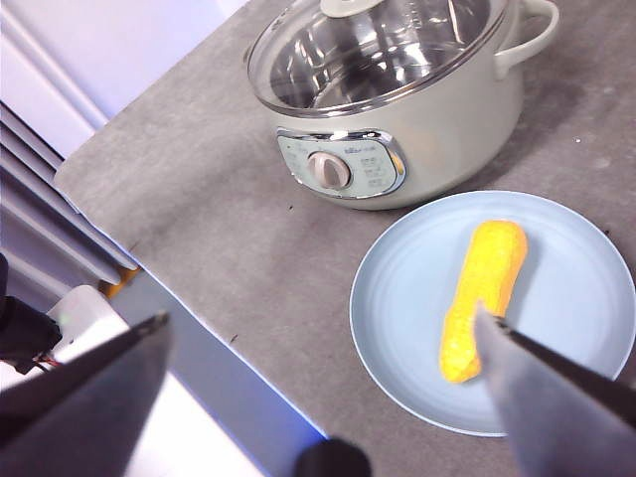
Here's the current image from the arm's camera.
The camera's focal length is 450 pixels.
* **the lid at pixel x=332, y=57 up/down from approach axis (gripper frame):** up: 8 cm
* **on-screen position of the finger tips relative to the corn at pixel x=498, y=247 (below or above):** below
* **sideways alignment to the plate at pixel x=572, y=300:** right: 18 cm
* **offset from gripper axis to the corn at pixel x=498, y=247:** right: 13 cm; down: 5 cm
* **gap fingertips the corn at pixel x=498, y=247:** 24 cm
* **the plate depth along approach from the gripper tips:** 17 cm
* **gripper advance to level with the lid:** 41 cm
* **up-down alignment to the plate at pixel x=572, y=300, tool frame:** down: 9 cm
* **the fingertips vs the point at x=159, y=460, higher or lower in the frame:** higher
